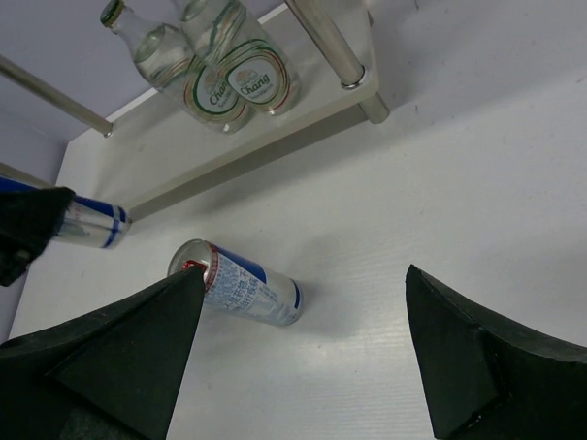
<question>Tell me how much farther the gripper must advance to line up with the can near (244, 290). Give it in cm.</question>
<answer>8.6</answer>
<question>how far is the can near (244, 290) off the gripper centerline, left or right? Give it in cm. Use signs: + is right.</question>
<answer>-5.6</answer>
